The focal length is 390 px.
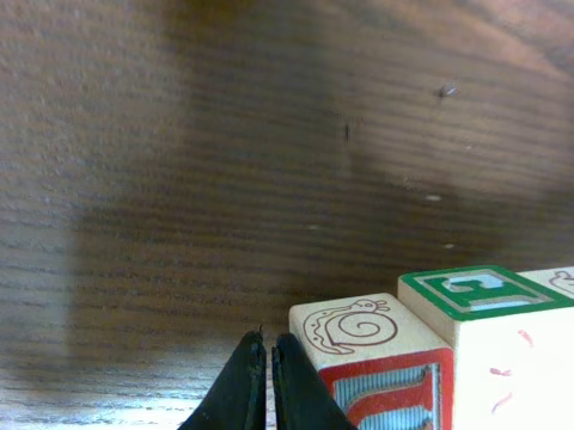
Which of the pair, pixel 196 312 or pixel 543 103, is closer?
pixel 196 312

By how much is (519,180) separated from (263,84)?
0.10m

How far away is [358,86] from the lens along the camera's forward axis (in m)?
0.12

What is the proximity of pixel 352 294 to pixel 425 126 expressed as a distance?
6.1cm

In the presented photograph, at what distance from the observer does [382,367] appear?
0.258ft

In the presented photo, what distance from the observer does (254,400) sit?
2.63 inches

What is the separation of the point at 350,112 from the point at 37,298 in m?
0.10

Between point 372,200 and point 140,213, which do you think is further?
point 372,200

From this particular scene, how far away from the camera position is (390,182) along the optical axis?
12.8cm

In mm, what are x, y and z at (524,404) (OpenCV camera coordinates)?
(54, 43, 89)

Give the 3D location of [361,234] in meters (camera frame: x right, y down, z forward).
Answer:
(0.024, 0.006, 0.125)

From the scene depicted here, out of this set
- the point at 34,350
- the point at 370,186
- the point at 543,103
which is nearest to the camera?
the point at 34,350

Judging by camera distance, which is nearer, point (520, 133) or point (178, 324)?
point (178, 324)

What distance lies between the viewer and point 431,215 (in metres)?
0.13

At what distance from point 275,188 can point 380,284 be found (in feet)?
0.15

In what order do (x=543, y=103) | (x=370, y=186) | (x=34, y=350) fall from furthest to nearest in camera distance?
(x=543, y=103) → (x=370, y=186) → (x=34, y=350)

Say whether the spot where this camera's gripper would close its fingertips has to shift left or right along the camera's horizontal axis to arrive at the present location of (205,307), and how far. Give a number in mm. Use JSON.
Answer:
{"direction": "left", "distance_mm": 19}

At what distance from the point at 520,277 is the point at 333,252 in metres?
0.05

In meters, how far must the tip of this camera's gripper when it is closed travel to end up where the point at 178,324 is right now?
0.03

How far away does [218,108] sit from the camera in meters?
0.11

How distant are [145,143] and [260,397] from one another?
0.07 meters

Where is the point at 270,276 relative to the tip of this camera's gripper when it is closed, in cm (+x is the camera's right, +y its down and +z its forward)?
(0.0, -1.6, 2.1)

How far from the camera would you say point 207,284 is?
0.11 metres

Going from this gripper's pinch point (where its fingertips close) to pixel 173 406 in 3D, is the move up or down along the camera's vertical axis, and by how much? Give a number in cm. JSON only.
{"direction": "down", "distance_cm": 2.0}

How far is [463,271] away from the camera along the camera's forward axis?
11.0 cm

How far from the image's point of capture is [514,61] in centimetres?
14.3

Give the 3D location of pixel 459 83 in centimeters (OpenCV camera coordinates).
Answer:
(6.0, -4.6, 13.6)
